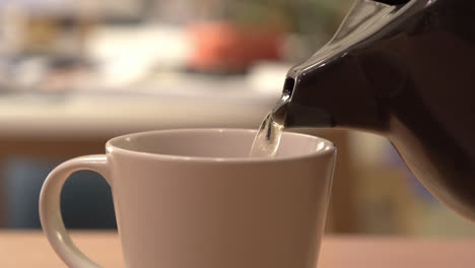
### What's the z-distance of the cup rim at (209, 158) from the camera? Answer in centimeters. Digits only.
40.1

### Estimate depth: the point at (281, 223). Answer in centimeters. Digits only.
41.1

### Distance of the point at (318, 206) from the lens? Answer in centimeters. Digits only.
42.2

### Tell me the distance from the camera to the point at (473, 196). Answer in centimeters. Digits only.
41.2

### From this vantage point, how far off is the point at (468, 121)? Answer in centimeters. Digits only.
40.2

